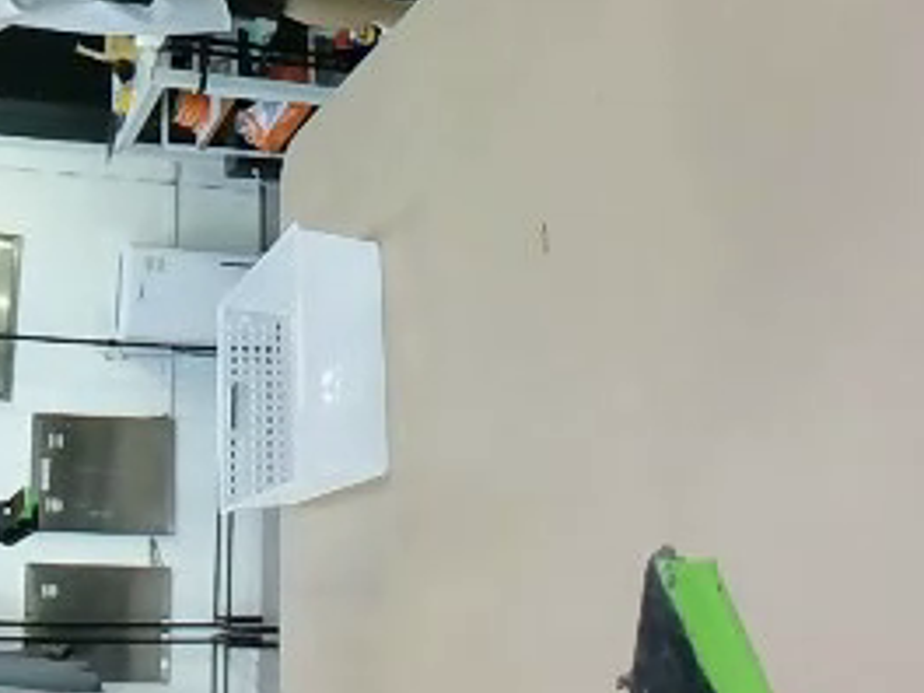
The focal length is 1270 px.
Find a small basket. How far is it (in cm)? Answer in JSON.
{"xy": [295, 323], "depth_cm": 112.7}
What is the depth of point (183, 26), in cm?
263.9
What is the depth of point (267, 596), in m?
4.26
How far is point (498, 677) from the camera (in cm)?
75.4
